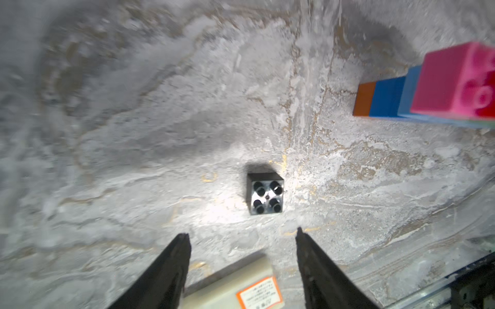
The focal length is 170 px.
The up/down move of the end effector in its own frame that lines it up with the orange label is 11.6 cm down.
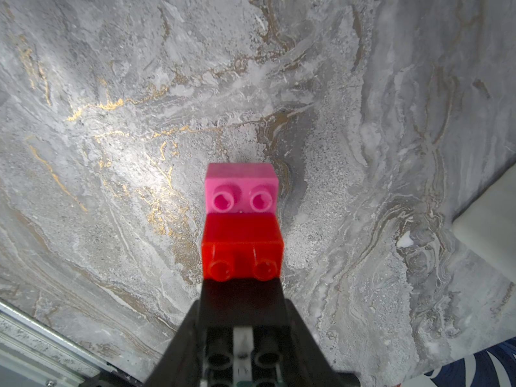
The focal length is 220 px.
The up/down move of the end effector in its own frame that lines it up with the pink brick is 4.4 cm up.
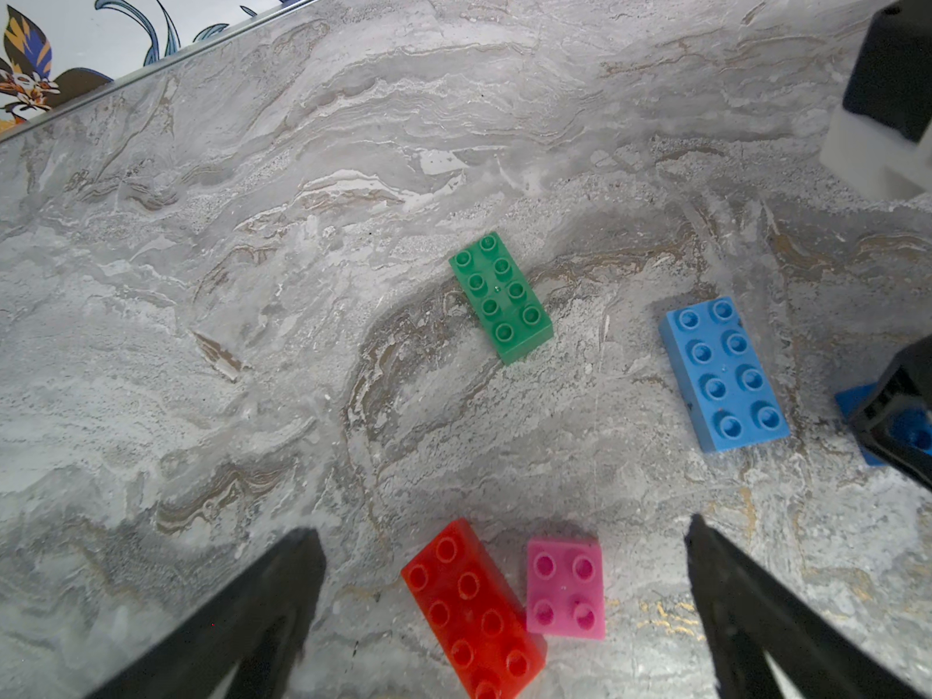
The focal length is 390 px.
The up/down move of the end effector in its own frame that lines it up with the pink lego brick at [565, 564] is 6.9 cm down.
